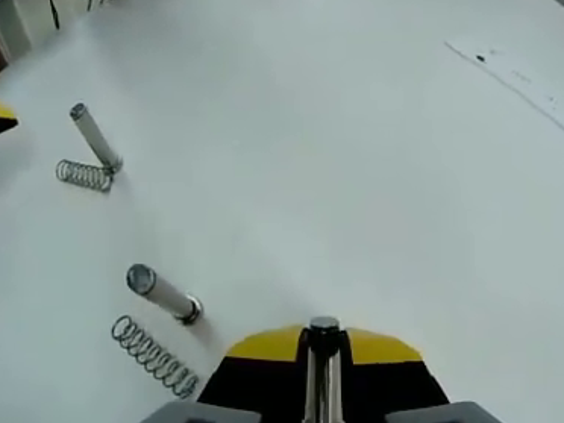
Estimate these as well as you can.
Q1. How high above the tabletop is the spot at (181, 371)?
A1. 0.0 centimeters

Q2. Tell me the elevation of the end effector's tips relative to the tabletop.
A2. 2.5 centimeters

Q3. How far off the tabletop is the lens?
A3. 16.4 centimeters

